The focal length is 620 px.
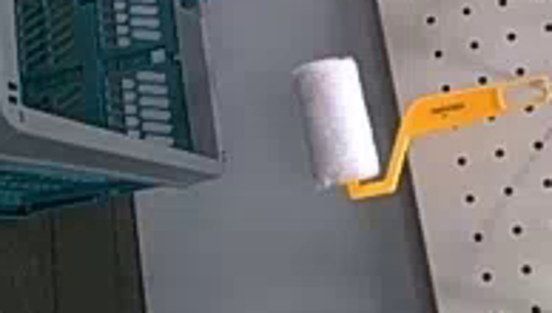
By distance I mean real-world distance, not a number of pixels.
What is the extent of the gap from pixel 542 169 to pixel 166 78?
0.276m

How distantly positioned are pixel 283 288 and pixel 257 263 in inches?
1.25

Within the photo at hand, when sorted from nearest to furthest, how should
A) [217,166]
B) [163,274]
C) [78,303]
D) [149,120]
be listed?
[217,166]
[149,120]
[78,303]
[163,274]

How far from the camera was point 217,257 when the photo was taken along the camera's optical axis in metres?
0.556

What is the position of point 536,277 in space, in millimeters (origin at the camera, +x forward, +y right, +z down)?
(431, 188, 88)

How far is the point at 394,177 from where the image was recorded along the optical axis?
39.2cm

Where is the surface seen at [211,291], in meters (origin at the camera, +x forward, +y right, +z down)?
(0.555, -0.054, 0.117)

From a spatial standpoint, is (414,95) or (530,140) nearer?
(530,140)

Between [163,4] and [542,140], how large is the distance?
0.289m

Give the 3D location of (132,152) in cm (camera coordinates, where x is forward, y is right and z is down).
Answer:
(29.9, -6.6, -0.2)

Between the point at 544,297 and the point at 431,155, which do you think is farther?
the point at 431,155

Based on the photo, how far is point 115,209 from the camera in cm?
56.2

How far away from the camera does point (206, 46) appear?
0.413 m

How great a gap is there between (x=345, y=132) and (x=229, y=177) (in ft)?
0.660

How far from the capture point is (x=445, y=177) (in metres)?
0.461

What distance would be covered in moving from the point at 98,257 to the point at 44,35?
0.186m

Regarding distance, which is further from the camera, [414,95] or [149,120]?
[414,95]

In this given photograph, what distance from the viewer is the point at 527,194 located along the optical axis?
1.441 ft

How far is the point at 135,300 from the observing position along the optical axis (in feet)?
1.863

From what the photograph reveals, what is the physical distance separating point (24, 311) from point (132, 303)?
12.4 centimetres

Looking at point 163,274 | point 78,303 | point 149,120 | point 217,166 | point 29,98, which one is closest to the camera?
point 217,166

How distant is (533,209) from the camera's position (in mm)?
437

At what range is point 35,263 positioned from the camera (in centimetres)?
46.5
